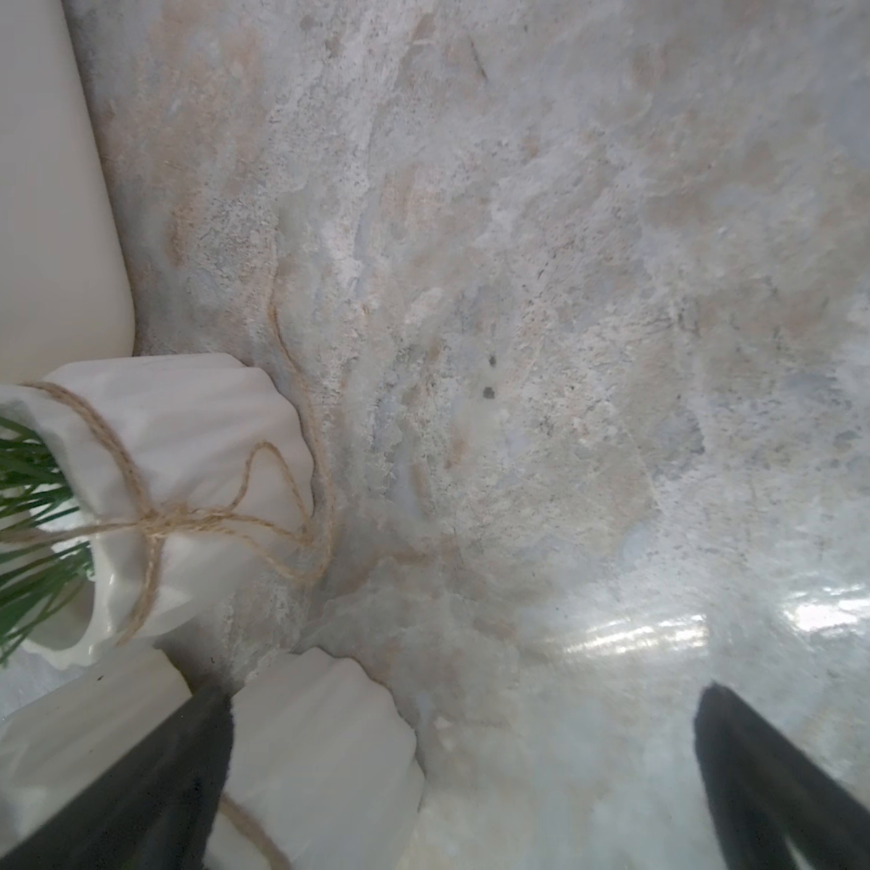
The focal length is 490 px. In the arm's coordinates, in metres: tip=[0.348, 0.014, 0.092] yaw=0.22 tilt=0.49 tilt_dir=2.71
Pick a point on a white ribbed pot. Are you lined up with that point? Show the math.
White ribbed pot: pixel (189, 412)
Where the gripper would land: (574, 544)
Offset right in the image ≈ -0.127 m
Offset up in the image ≈ 0.044 m
Image right, in the arm's axes = (cos(yaw), sin(yaw)) = (cos(0.22), sin(0.22)) = (0.976, 0.218)
Image up, in the arm's axes = (-sin(yaw), cos(yaw)) = (-0.218, 0.976)
Move = offset right × image right + offset up × image up = -0.127 × (0.976, 0.218) + 0.044 × (-0.218, 0.976) = (-0.134, 0.015) m
Goal = tip + move = (0.348, 0.014) + (-0.134, 0.015) = (0.214, 0.029) m
Length of the move = √((-0.134)² + 0.015²) = 0.135 m
Lined up (within 0.02 m)? 0.135 ≥ 0.02, so no
